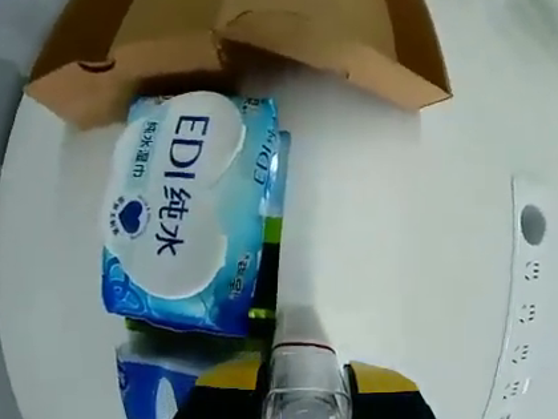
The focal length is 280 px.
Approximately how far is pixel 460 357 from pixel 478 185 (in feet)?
0.488

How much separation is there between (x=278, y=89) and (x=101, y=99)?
5.38 inches

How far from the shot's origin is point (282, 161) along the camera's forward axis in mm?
196

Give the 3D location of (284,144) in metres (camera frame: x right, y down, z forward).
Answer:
(0.004, -0.047, 0.198)

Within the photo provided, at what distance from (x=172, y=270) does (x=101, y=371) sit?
166 millimetres

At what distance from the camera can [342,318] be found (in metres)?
0.184

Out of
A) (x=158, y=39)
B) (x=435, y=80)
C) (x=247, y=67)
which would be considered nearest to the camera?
(x=158, y=39)

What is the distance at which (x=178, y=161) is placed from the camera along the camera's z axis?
0.134 metres

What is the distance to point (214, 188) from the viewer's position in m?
0.133

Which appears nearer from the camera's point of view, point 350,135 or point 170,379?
point 170,379

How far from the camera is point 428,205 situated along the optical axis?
194 mm

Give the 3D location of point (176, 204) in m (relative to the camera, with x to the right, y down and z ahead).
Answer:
(-0.050, -0.003, 0.129)

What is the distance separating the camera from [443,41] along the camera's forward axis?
21.6 cm

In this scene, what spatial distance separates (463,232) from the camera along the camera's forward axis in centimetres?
19.0

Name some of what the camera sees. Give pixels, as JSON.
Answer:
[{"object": "open brown cardboard box", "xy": [250, 9]}]

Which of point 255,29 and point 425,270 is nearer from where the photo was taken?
point 255,29

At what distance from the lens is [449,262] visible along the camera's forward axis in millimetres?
187

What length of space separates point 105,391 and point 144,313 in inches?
5.58
